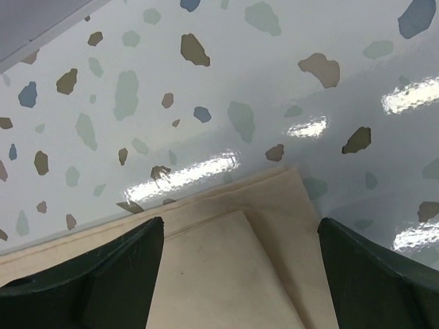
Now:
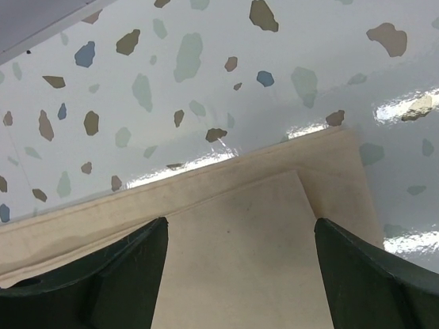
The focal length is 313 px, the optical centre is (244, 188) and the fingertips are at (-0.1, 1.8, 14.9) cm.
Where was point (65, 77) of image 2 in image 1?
[11, 117]
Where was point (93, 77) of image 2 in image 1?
[37, 117]
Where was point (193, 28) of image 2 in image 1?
[128, 65]
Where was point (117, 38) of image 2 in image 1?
[56, 78]
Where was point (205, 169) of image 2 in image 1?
[155, 210]
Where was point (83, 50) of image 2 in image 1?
[26, 90]
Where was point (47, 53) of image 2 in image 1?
out of view
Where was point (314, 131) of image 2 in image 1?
[255, 167]
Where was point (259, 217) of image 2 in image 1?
[211, 258]
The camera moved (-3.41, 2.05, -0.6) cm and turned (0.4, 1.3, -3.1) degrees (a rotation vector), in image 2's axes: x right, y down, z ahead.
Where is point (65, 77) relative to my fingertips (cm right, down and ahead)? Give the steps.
Same point in image 1: (11, 117)
Lens distortion: small
Without the rotation = (11, 117) rotated by (-0.4, -1.3, 3.1) degrees = (4, 105)
Parallax in x = 4 - 65 = -61 px
Pixels from centre = 4 - 244 = -240 px
Depth = (focal length · move right - pixels from centre · move ahead) / parallax = (313 · (-3.41) - (-240) · (-0.6)) / (-61) = (-1067.33 - 144) / (-61) = -1211.33 / (-61) = 19.9 cm
Right of the camera ≈ -11.6 cm
Down from the camera ≈ -7.2 cm
Offset = (right, down, depth) - fingertips = (-11.6, -7.2, 19.9) - (-0.1, 1.8, 14.9) = (-11.5, -9.0, 5.0) cm
Would the fingertips close on that exact spot? no
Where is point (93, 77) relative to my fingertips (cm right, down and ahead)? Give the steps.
Same point in image 1: (37, 117)
Lens distortion: small
Without the rotation = (37, 117) rotated by (-0.4, -1.3, 3.1) degrees = (31, 107)
Parallax in x = 31 - 93 = -62 px
Pixels from centre = 31 - 244 = -213 px
Depth = (focal length · move right - pixels from centre · move ahead) / parallax = (313 · (-3.41) - (-213) · (-0.6)) / (-62) = (-1067.33 - 127.8) / (-62) = -1195.13 / (-62) = 19.3 cm
Right of the camera ≈ -9.5 cm
Down from the camera ≈ -7.0 cm
Offset = (right, down, depth) - fingertips = (-9.5, -7.0, 19.3) - (-0.1, 1.8, 14.9) = (-9.4, -8.8, 4.4) cm
Would the fingertips close on that exact spot? no
